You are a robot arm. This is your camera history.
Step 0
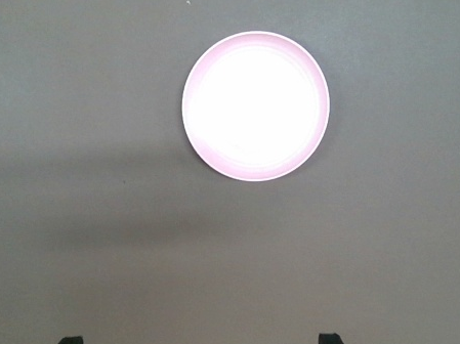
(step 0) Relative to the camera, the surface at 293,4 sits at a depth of 53.3 centimetres.
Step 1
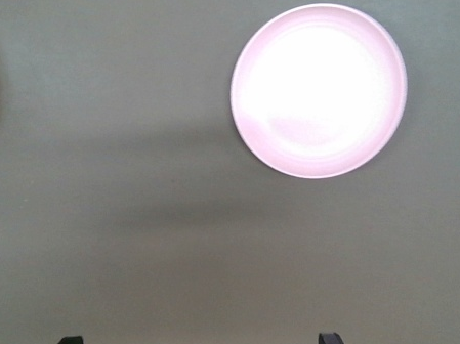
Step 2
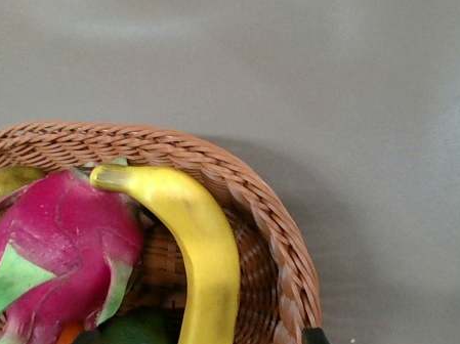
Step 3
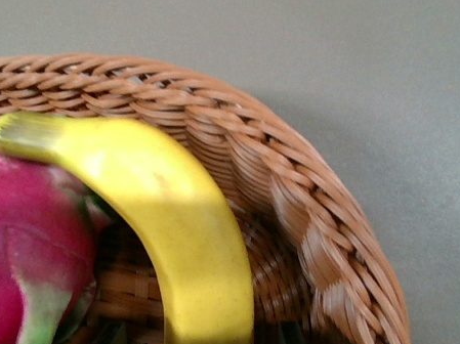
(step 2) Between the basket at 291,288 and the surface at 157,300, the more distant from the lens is the surface at 157,300.
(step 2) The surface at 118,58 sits 36.2 centimetres from the camera.
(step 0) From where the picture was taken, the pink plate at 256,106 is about 54.8 centimetres away.
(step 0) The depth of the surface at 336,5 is 53.2 centimetres.
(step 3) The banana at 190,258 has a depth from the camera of 14.7 centimetres.
